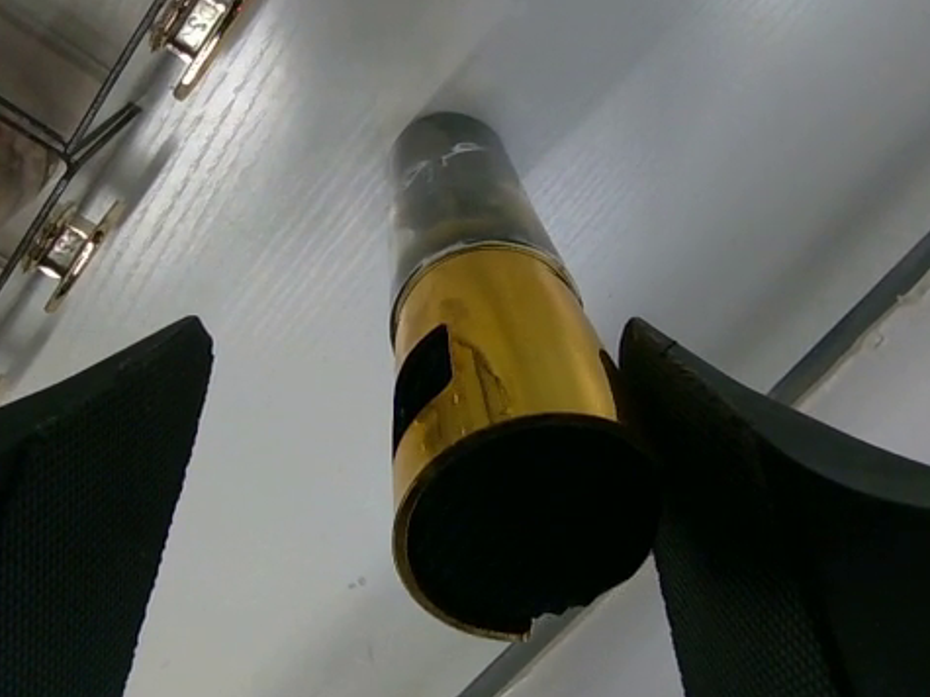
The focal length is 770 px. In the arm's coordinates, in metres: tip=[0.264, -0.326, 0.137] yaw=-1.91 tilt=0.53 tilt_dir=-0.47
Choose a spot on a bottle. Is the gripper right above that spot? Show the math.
Bottle: pixel (490, 412)
Where the gripper would land: (409, 327)
Gap right in the image ~ 0.010 m
Gap up in the image ~ 0.008 m (measured in the arm's xy plane; from this camera angle, the point appears below the landing spot)
Image right, in the arm's axes = (cos(yaw), sin(yaw)) = (cos(-1.91), sin(-1.91)) = (-0.333, -0.943)
Image up, in the arm's axes = (-sin(yaw), cos(yaw)) = (0.943, -0.333)
Move = gap right * image right + gap up * image up = 0.010 * (-0.333, -0.943) + 0.008 * (0.943, -0.333) = (0.004, -0.012) m
Goal = tip + move = (0.264, -0.326) + (0.004, -0.012) = (0.268, -0.338) m
Length of the move = sqrt(0.004**2 + (-0.012)**2) = 0.013 m
Lined up (within 0.02 m)? 0.013 < 0.02, so yes
